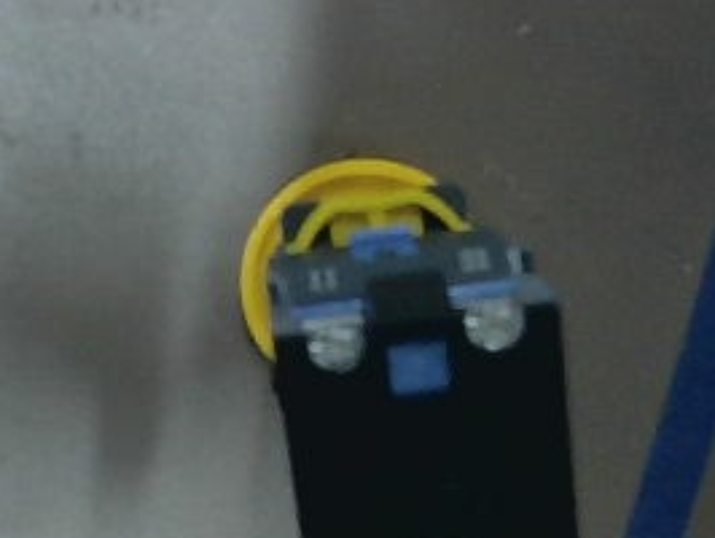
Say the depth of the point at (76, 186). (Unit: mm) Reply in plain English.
As far as I can tell, the point at (76, 186) is 195 mm from the camera.

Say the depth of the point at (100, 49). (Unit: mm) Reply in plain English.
As far as I can tell, the point at (100, 49) is 190 mm from the camera.

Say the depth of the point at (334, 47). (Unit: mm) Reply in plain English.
As far as I can tell, the point at (334, 47) is 194 mm from the camera.

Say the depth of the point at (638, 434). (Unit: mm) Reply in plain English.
As far as I can tell, the point at (638, 434) is 215 mm from the camera.

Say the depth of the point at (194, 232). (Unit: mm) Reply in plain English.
As far as I can tell, the point at (194, 232) is 199 mm from the camera.

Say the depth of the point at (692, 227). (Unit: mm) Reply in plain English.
As far as I can tell, the point at (692, 227) is 206 mm from the camera.

